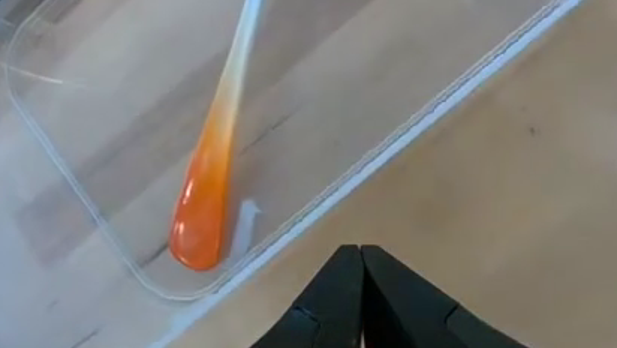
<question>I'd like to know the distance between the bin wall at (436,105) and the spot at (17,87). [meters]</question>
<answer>roughly 0.146 m</answer>
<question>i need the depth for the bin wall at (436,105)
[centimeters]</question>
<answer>roughly 14.8 cm</answer>
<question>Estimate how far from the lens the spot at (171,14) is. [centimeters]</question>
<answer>roughly 16.7 cm</answer>
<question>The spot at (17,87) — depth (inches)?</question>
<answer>roughly 6.9 in</answer>
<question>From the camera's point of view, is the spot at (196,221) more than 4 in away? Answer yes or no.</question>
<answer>yes</answer>
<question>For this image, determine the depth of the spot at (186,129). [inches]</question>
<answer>roughly 6.4 in</answer>
